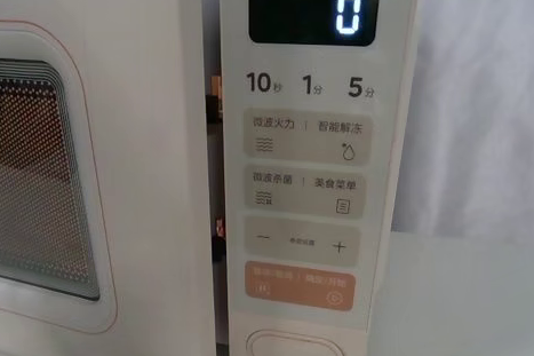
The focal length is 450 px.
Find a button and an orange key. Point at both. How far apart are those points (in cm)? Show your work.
Button: at (296, 353), depth ~ 26.1 cm
Orange key: at (299, 290), depth ~ 24.1 cm
Difference across the image ~ 3.8 cm
Depth difference = 26.1 - 24.1 = 2.0 cm
Total distance = sqrt(difference across the image**2 + depth difference**2) = sqrt(3.8**2 + 2.0**2) = 4.3 cm
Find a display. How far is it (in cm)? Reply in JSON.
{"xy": [312, 12], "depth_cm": 18.1}
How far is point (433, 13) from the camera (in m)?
0.49
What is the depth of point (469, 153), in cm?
54.7
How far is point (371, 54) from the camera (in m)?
0.18
